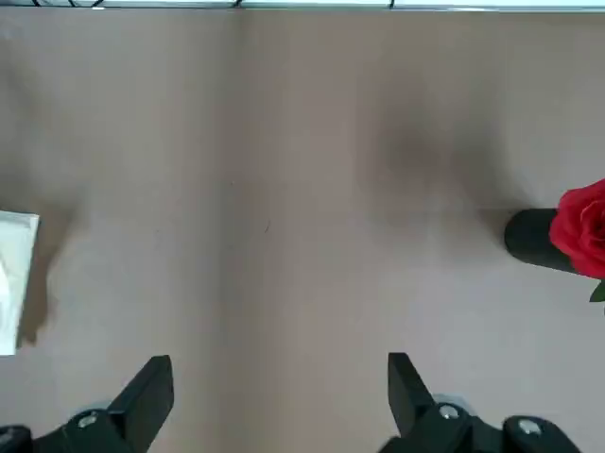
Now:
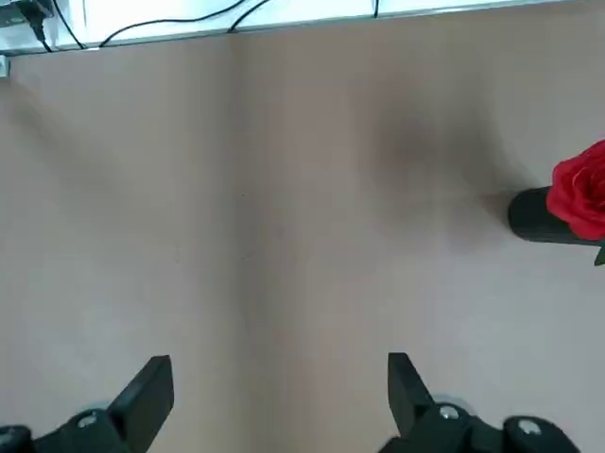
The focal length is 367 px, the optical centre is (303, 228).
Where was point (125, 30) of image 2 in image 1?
out of view
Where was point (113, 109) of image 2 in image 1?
[103, 77]
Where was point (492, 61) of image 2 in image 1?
[508, 70]
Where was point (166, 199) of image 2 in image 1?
[151, 179]
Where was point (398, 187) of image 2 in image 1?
[395, 192]
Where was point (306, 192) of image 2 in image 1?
[299, 188]
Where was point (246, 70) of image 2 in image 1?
[248, 50]
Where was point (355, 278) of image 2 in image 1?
[340, 282]
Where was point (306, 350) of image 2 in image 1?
[282, 350]
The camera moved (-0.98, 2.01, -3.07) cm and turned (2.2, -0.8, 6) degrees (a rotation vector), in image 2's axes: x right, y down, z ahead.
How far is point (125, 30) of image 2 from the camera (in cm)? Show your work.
In image 1: out of view, so can't triangulate
Estimated depth ~ 67.7 cm
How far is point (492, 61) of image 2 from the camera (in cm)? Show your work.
In image 1: (508, 70)
Lens distortion: small
Without the rotation = (508, 70) rotated by (-2.2, 0.8, -6) degrees = (494, 65)
Disparity in y = 65 - 61 = 4 px, too small to triangulate
Estimated depth ~ 66.1 cm
